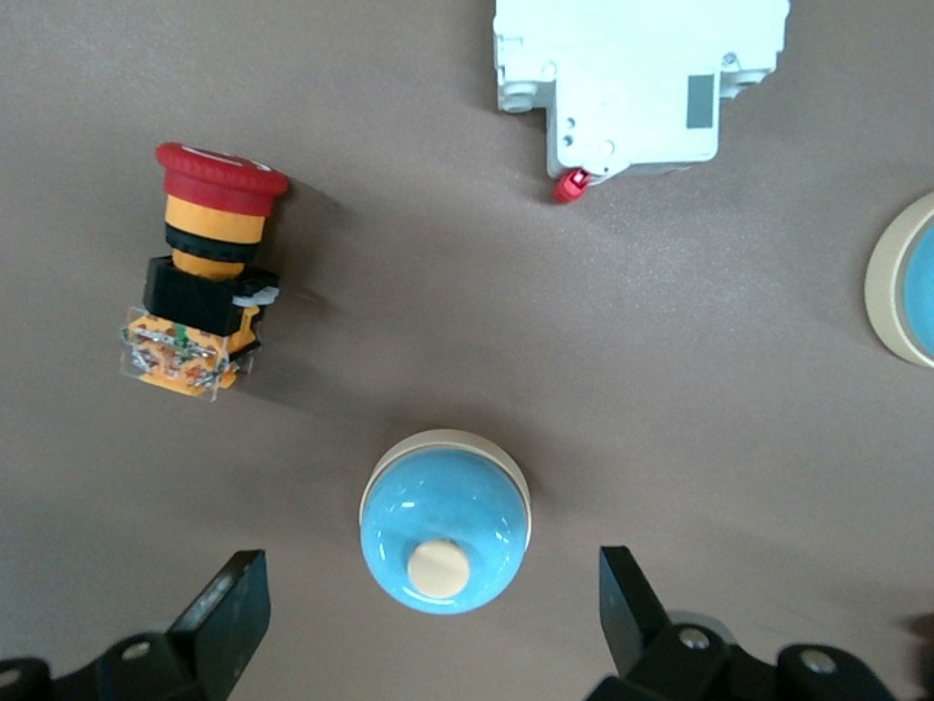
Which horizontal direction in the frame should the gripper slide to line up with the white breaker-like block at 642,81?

right

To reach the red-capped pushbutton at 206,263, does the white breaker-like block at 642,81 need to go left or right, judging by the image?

left

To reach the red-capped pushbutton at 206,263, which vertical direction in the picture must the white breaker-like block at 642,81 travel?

down

